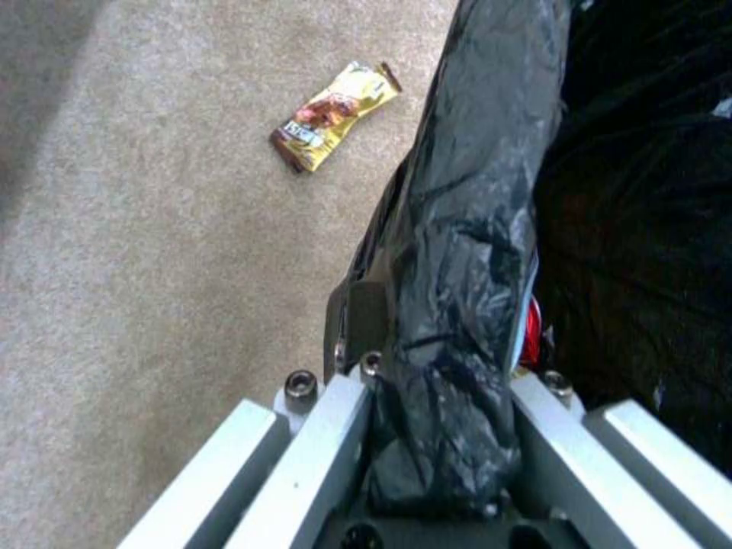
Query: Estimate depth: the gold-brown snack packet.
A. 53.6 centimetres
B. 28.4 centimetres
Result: A. 53.6 centimetres
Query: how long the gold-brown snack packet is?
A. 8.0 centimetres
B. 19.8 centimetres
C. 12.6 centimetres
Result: B. 19.8 centimetres
